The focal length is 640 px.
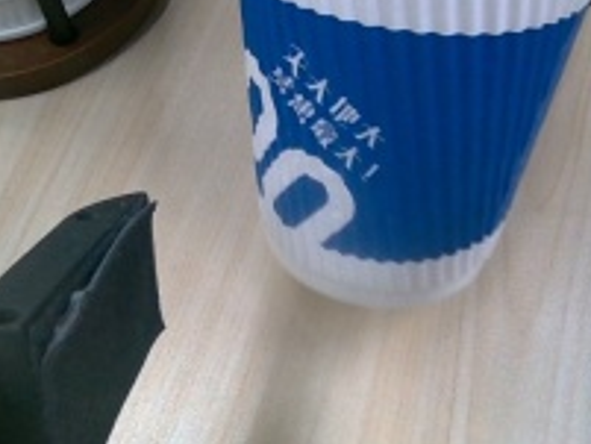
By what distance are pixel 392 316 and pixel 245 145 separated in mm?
67

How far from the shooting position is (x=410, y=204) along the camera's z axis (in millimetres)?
116

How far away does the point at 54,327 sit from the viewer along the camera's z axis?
0.070m

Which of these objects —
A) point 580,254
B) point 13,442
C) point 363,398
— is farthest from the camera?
point 580,254

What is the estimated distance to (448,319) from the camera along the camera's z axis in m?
0.171

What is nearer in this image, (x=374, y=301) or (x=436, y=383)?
(x=374, y=301)

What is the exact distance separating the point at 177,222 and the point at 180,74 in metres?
0.052

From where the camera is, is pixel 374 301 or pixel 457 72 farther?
pixel 374 301

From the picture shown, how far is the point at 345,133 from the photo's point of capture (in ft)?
0.353

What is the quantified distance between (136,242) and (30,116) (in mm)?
123

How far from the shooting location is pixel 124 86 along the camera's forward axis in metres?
0.199

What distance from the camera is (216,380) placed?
0.527 feet

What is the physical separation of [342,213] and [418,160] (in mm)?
19

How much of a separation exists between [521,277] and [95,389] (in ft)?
0.436

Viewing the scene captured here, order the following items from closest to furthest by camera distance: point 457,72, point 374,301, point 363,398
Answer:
point 457,72, point 374,301, point 363,398

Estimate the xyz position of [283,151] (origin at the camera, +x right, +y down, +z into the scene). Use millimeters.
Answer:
(-2, -13, 119)

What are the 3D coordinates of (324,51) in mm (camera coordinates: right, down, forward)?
(5, -27, 99)

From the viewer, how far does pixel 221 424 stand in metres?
0.156

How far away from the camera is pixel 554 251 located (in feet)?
0.598

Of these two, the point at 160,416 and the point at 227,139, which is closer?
the point at 160,416

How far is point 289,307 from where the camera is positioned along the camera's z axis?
17.0 cm

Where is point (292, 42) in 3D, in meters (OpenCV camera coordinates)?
(0.000, -0.029, 0.102)

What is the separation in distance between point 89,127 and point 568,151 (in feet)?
0.490
